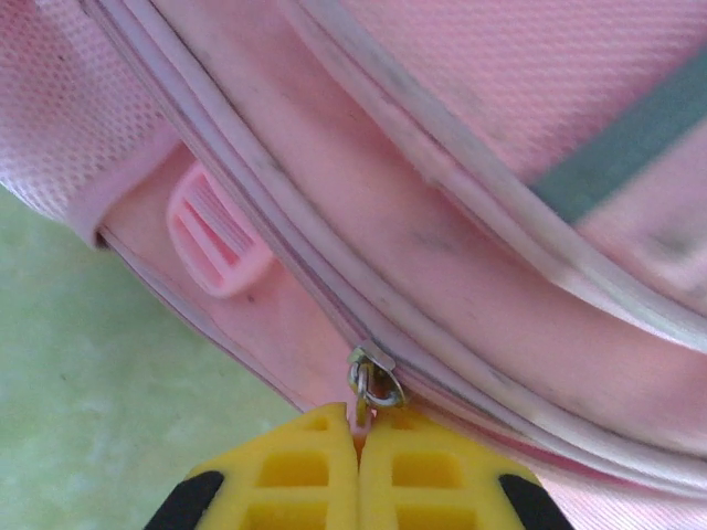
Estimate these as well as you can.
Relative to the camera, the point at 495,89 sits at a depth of 7 centimetres.
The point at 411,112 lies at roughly 7 centimetres from the camera.
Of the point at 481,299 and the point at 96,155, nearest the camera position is the point at 481,299.
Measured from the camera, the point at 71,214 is 13 centimetres away.
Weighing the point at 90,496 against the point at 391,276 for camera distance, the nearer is the point at 391,276.
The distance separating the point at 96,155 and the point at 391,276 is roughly 11 centimetres.
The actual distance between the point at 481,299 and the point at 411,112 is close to 3 centimetres.
